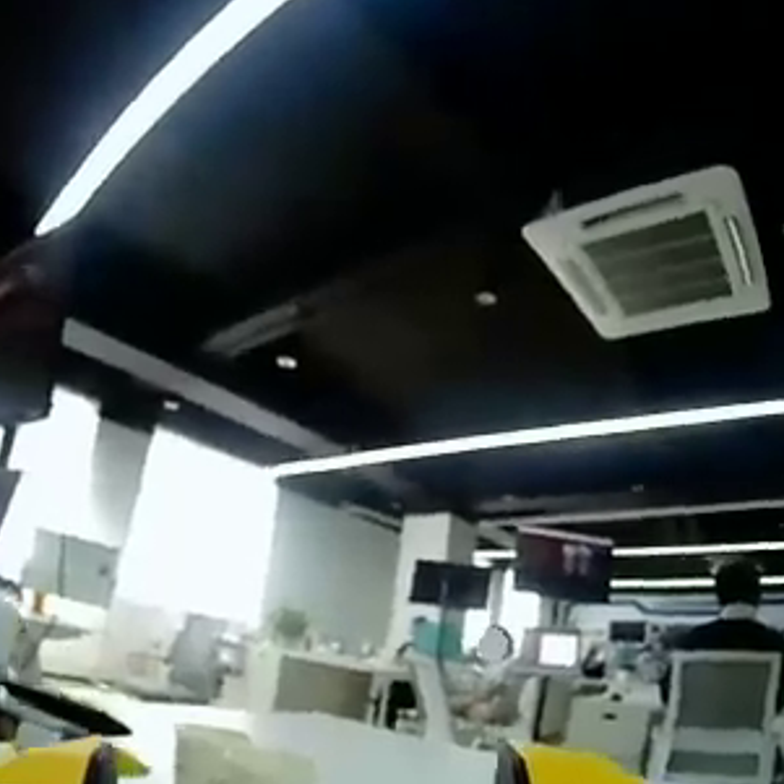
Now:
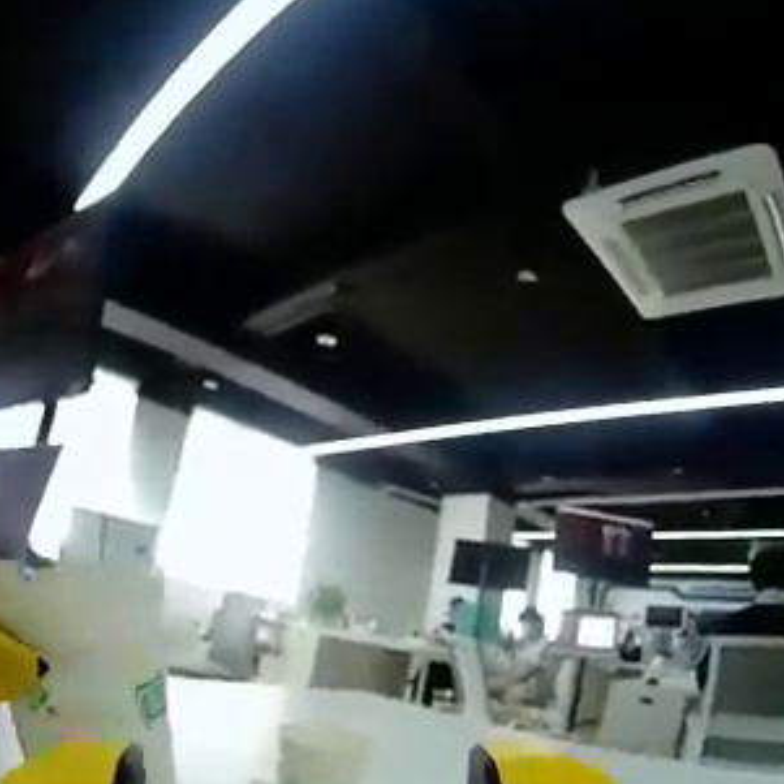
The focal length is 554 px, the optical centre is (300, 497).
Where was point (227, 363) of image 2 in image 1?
[189, 384]
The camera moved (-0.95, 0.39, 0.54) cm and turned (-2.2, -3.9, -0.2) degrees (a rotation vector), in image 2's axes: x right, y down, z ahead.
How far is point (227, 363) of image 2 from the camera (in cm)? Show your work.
Match in image 1: (189, 384)
Lens distortion: small
Corrected for the turn = (189, 384) rotated by (2.2, 3.9, 0.2) degrees = (227, 363)
Parallax in x = 227 - 227 = 0 px, too small to triangulate
Depth ≈ 465.4 cm
